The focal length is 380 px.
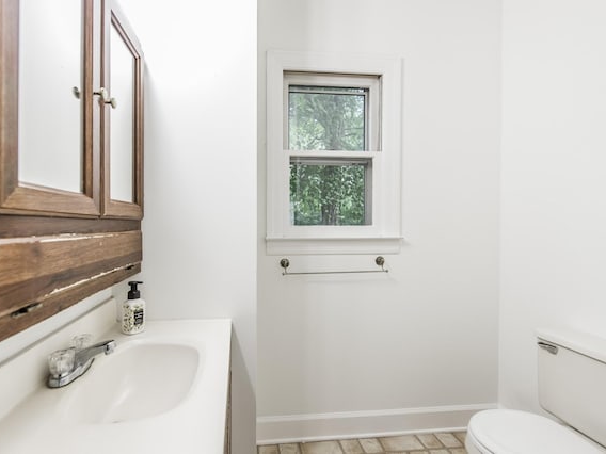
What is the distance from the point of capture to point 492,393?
2.14 metres

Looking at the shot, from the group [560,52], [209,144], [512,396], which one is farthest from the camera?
[512,396]

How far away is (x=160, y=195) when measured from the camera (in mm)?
1408

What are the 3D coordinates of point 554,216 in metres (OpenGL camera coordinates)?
(1.18, 0.05, -1.74)

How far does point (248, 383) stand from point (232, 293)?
345 millimetres

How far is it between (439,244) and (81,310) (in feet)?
5.66

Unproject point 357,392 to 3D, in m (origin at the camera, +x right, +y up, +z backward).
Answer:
(0.30, -0.91, -2.06)

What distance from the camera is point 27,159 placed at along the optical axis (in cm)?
63

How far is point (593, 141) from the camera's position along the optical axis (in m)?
1.54

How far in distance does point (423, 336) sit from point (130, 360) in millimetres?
1539

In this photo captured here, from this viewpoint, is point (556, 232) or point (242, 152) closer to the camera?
point (242, 152)

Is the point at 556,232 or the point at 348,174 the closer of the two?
the point at 556,232

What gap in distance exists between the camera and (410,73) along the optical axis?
2.06 meters

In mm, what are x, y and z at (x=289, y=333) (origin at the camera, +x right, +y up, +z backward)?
(-69, -564, -2016)

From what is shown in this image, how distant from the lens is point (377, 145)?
2.11 meters

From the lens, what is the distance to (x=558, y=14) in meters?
1.73

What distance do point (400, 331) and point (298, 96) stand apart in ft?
4.67

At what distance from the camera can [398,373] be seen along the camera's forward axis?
6.85 ft

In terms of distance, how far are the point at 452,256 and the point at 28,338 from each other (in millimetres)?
1926

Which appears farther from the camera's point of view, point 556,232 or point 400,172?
point 400,172

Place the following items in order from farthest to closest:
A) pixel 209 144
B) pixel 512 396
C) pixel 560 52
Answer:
pixel 512 396 > pixel 560 52 > pixel 209 144

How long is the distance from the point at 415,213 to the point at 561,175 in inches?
27.7

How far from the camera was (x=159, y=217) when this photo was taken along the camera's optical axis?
1.41 meters
